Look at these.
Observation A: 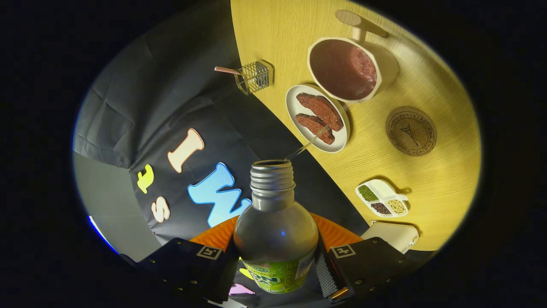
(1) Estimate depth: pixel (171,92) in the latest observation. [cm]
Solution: 56.4 centimetres
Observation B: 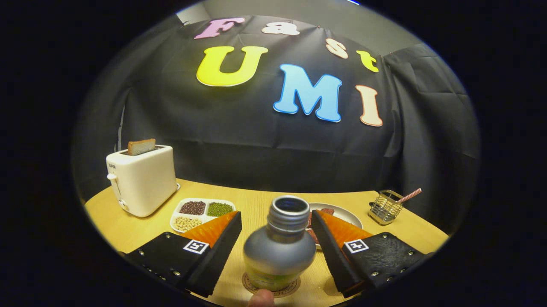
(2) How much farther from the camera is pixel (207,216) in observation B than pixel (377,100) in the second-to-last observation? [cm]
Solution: 9.9 centimetres
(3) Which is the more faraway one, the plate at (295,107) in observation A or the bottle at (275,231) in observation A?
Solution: the plate
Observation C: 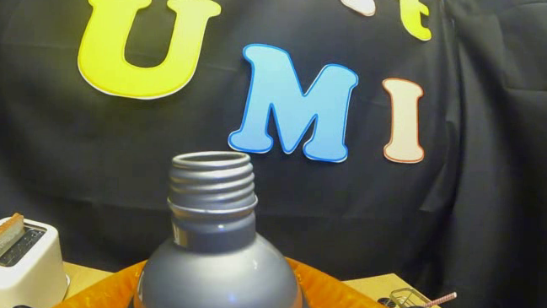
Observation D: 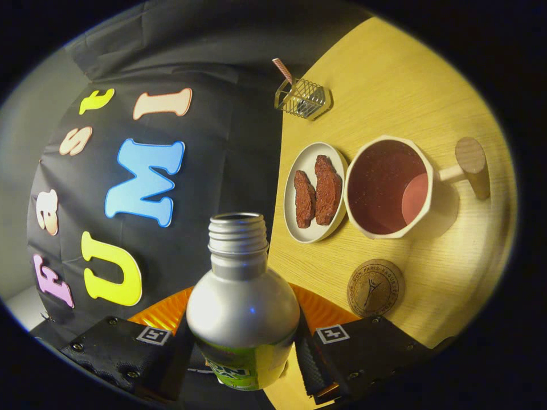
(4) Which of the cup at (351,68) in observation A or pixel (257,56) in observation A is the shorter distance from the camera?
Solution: the cup at (351,68) in observation A
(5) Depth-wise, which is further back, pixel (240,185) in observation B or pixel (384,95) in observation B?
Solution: pixel (384,95) in observation B
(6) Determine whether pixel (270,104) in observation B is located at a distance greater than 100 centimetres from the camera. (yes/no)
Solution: no
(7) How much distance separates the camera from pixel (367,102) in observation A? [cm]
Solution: 17.0 centimetres
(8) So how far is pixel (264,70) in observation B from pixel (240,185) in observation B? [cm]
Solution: 57.7 centimetres
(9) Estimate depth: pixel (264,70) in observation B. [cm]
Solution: 49.0 centimetres
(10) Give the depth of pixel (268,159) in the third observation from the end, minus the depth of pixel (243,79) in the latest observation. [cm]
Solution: -13.9 centimetres
